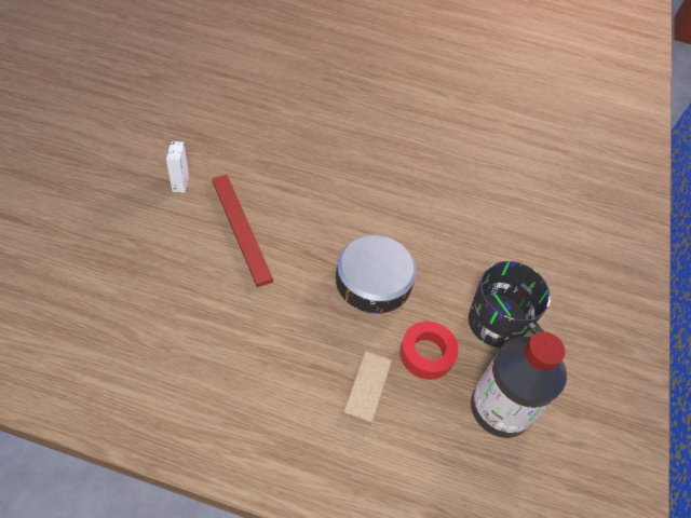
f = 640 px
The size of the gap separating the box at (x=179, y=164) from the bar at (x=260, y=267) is 0.029 meters.
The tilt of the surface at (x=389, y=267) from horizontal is 0°.
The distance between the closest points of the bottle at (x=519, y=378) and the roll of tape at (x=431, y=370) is 0.030 meters.
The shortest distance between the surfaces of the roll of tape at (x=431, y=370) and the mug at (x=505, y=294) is 0.029 meters.
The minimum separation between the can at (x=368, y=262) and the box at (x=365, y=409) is 0.047 meters.
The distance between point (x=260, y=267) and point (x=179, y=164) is 0.149 meters.
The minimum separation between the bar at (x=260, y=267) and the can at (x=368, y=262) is 0.067 meters.
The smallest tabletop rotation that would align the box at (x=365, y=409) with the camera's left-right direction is 72°.
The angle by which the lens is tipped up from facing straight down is 35°.
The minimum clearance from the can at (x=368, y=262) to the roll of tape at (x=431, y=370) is 0.030 meters.
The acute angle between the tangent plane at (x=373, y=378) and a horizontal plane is 0°.
